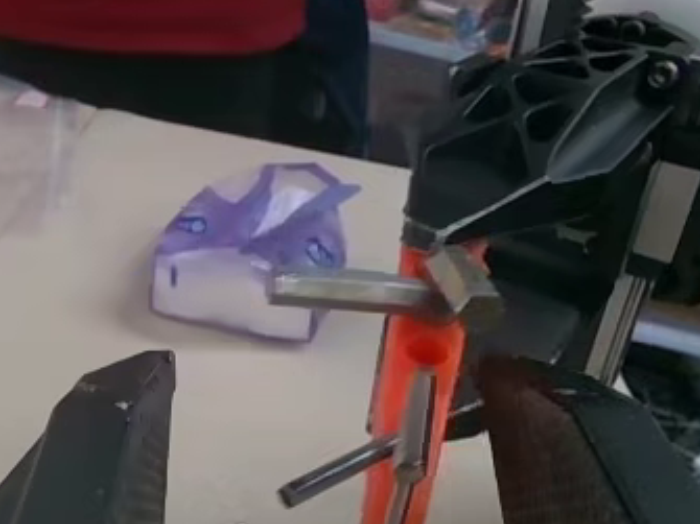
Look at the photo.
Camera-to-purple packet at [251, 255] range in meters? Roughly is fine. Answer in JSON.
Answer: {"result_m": 0.41}
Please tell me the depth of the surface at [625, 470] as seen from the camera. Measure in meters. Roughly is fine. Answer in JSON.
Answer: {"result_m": 0.07}
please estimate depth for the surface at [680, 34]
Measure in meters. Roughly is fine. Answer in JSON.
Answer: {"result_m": 0.17}
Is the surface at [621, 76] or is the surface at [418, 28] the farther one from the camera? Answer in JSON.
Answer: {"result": "surface at [418, 28]"}
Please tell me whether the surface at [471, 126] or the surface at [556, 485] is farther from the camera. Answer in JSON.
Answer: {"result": "surface at [471, 126]"}
